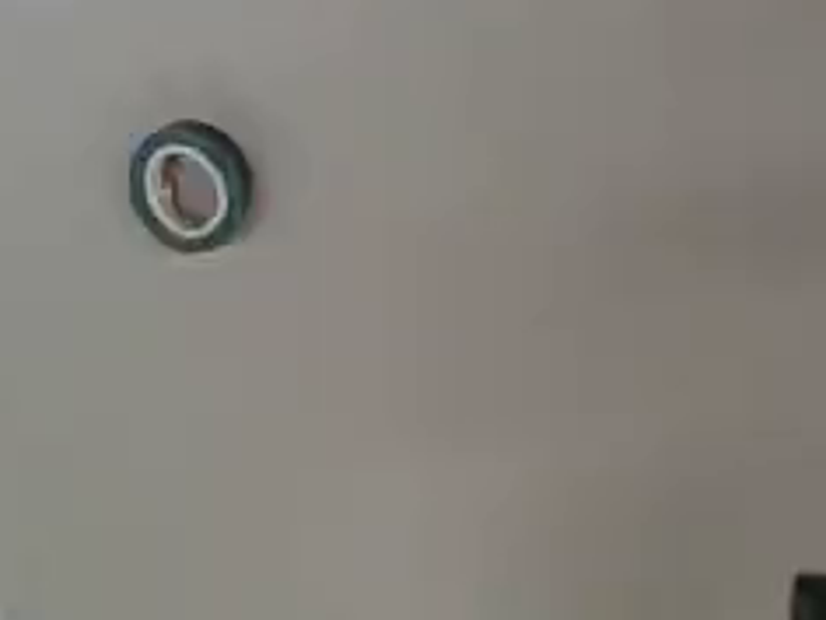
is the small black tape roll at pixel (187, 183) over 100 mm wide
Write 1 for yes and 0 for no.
0
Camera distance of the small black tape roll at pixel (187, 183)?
roughly 23.3 in
